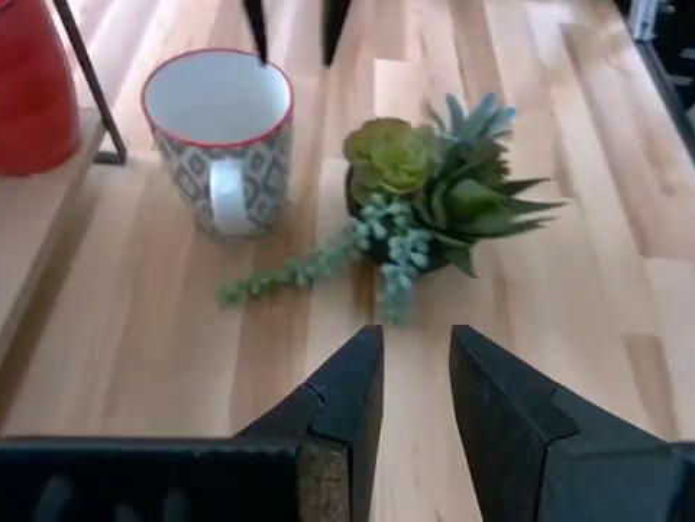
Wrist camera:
Of the spot at pixel 520,486 and the plant seen at 436,183, the more remote from the camera is the plant seen at 436,183.
The distance of the plant seen at 436,183 from the spot at pixel 262,121 is about 4.7 inches.
The spot at pixel 608,251 sits 14.5 inches from the camera.
The straight-line distance between the spot at pixel 574,427 and the spot at pixel 109,176 is 15.1 inches.
